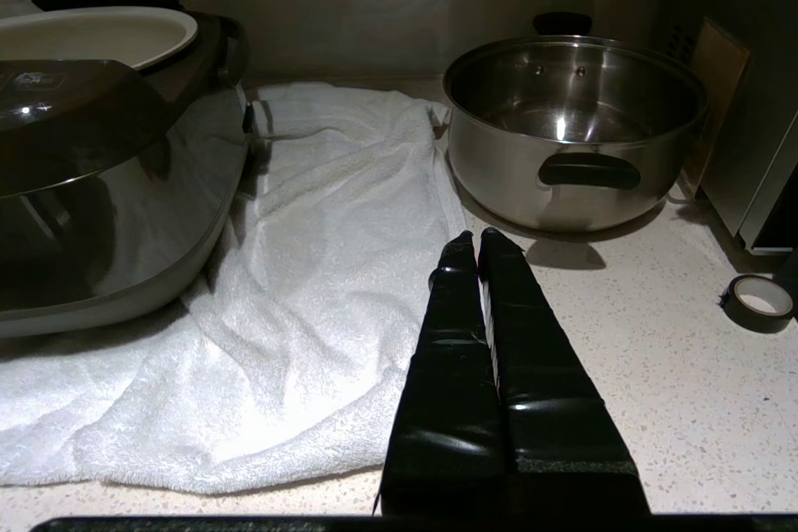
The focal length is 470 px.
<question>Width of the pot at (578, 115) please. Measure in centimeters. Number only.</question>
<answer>21.8</answer>
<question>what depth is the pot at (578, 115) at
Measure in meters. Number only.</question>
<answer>0.565</answer>
